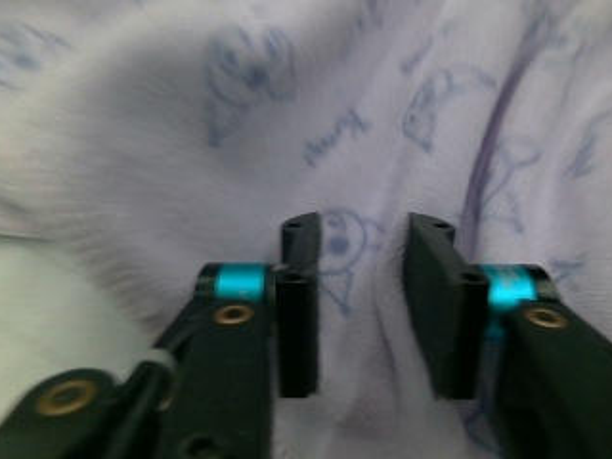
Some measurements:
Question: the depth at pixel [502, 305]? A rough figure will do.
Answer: 76 mm.

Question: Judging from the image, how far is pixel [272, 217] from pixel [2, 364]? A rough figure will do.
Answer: 76 mm.

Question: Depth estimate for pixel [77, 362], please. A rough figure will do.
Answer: 95 mm.

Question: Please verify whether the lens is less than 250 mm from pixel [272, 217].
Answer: Yes.

